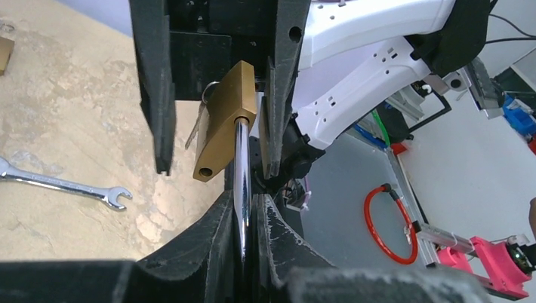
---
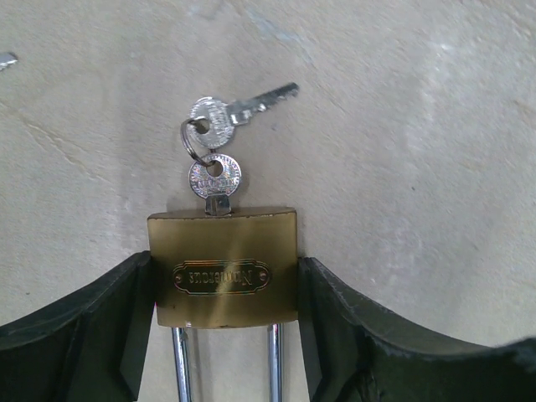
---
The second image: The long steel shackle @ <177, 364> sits 164 mm from the camera.
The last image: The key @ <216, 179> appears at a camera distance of 141 mm.
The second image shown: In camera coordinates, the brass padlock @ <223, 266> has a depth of 135 mm.
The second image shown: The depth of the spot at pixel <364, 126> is 143 mm.
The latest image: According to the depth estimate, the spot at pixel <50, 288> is 159 mm from the camera.
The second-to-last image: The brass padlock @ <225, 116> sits 159 mm from the camera.
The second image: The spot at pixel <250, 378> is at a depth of 170 mm.
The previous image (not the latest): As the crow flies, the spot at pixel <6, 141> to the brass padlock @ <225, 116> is 375 mm.
